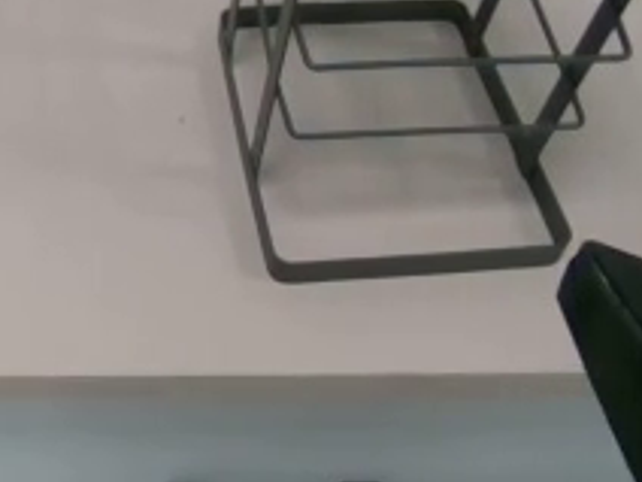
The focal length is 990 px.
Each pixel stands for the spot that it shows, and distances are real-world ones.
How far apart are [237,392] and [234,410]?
12 mm

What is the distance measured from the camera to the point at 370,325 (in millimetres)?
361

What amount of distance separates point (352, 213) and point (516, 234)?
0.205ft

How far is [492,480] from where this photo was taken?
1.347 ft

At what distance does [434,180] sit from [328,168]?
42 mm

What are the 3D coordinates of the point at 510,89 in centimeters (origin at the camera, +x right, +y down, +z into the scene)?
(8.0, -6.6, 47.3)

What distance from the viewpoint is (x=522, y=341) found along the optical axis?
0.37 m

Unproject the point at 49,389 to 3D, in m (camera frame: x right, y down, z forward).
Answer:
(-0.091, 0.049, 0.325)

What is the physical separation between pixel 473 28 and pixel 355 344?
0.20 metres

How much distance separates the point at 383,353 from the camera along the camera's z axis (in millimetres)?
353

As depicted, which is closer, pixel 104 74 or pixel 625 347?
pixel 625 347

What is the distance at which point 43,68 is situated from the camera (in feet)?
1.44

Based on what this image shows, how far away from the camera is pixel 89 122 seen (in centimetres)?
41.5

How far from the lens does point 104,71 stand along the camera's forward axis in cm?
44.1

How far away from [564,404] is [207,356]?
0.417ft

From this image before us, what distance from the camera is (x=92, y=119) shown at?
417mm

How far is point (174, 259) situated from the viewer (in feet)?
1.21

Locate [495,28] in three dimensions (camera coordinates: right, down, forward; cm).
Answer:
(7.8, -9.9, 50.8)

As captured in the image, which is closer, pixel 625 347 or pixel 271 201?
pixel 625 347

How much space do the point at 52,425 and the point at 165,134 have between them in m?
0.14
